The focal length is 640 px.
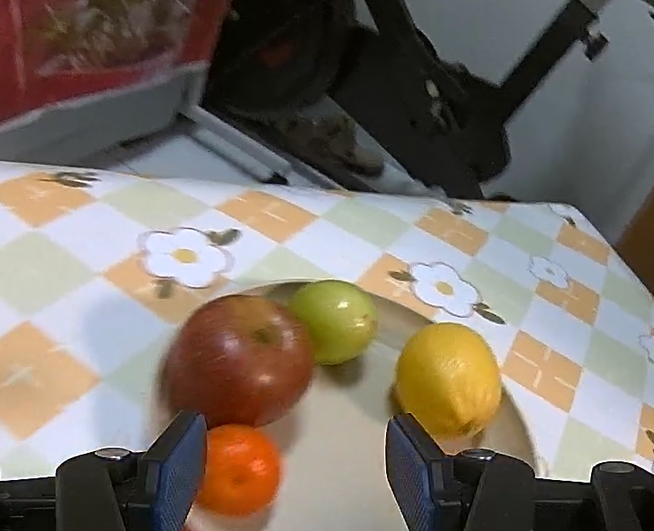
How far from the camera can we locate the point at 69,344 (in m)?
0.303

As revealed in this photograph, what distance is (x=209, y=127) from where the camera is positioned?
4.515 ft

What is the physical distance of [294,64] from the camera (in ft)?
4.314

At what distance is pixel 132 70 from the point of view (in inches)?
43.48

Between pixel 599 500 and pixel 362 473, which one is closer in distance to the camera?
pixel 599 500

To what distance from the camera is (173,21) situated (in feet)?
3.651

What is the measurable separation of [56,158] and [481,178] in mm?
831

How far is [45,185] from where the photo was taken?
395mm

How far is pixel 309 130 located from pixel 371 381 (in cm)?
122.3

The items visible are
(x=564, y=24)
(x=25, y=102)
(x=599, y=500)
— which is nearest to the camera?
(x=599, y=500)

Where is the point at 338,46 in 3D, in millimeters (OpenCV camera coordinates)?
(27, -449, 1251)

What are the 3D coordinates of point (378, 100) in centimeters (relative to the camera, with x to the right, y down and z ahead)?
(10.9, -34.2, 128.7)

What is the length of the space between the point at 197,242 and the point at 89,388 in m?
0.137

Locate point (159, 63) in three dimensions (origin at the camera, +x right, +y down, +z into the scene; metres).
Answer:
(-0.318, -0.390, 1.149)

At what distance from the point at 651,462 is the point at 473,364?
17.7 cm

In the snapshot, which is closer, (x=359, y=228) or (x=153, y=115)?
(x=359, y=228)

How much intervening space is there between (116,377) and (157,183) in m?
0.183

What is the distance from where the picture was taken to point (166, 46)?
3.734ft

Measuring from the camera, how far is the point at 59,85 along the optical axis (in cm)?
96.4

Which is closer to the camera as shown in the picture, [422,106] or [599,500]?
[599,500]

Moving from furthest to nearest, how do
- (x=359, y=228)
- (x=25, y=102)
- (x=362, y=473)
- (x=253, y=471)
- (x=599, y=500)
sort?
(x=25, y=102) → (x=359, y=228) → (x=362, y=473) → (x=253, y=471) → (x=599, y=500)

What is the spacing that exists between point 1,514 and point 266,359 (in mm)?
182

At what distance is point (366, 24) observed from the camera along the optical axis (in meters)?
1.240
